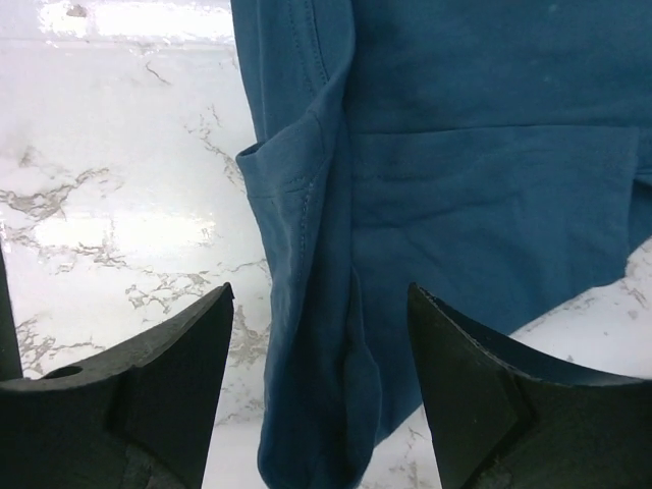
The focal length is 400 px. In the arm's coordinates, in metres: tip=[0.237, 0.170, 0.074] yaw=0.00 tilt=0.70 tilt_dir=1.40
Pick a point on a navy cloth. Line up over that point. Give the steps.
Navy cloth: at (455, 147)
Going straight down, the gripper lands at: (310, 281)
Offset right in the picture ~ 0.073 m
Offset up in the picture ~ 0.059 m
Picture right, in the arm's axes = (cos(yaw), sin(yaw)) = (cos(0.00), sin(0.00)) = (1.000, 0.000)
Picture up, in the arm's axes = (-sin(yaw), cos(yaw)) = (0.000, 1.000)
Move = offset right * picture right + offset up * picture up = 0.073 * (1.000, 0.000) + 0.059 * (0.000, 1.000) = (0.073, 0.059) m
Goal = tip + move = (0.237, 0.170) + (0.073, 0.059) = (0.310, 0.229) m
Distance to move = sqrt(0.073**2 + 0.059**2) = 0.094 m
Lined up to begin with (within 0.02 m)? 0.094 >= 0.02, so no
